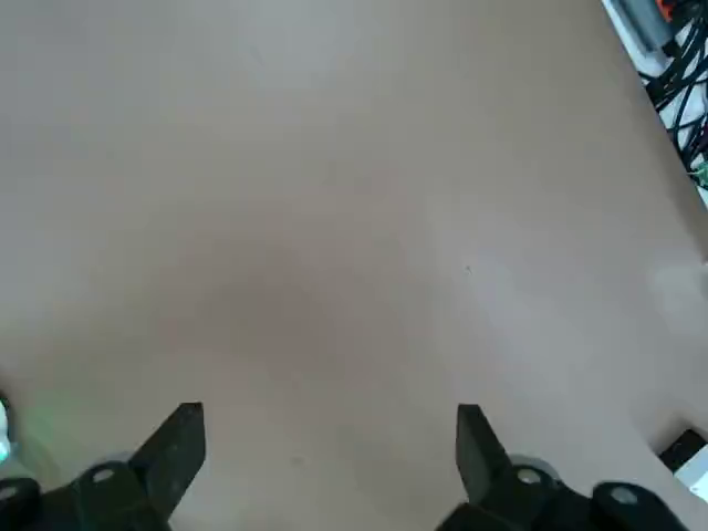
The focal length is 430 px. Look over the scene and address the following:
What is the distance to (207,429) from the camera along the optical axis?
2.121 ft

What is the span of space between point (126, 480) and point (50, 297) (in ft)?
1.980

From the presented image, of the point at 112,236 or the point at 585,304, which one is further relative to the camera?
the point at 585,304

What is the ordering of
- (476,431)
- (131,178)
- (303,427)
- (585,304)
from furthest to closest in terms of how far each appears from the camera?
1. (303,427)
2. (585,304)
3. (131,178)
4. (476,431)

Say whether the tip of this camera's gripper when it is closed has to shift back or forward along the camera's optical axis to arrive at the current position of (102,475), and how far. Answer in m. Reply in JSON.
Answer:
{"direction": "back", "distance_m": 0.061}

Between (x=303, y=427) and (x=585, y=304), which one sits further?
(x=303, y=427)

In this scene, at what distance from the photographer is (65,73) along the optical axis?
0.496 m

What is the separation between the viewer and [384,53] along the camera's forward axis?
501mm

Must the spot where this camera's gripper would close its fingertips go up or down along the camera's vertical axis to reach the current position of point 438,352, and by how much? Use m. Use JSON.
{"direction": "down", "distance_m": 0.066}

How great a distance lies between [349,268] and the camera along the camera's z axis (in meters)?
0.578

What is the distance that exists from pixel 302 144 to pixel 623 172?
413mm

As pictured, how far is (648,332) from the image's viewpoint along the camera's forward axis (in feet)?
2.034

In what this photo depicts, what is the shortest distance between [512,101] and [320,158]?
0.246 meters

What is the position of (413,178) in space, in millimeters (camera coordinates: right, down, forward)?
(73, -118, 545)

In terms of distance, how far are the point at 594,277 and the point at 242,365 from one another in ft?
1.675

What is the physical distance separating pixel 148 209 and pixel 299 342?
0.265 meters

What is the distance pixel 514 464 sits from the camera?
0.100 meters

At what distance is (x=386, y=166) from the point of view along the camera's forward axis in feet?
1.770

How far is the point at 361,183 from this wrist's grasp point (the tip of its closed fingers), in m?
0.422

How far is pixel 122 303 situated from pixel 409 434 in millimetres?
458

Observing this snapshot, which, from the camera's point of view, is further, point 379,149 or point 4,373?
point 4,373

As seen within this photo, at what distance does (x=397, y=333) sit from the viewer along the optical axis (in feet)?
1.996

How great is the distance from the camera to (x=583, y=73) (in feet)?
1.688

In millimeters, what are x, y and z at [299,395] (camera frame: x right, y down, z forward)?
(-84, 183, 633)

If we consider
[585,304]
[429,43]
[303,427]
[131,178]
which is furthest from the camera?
[303,427]

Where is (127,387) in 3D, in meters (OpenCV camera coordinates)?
(-0.332, 0.169, 0.621)

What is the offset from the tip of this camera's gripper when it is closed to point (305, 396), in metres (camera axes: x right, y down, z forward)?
(-0.066, 0.134, 0.478)
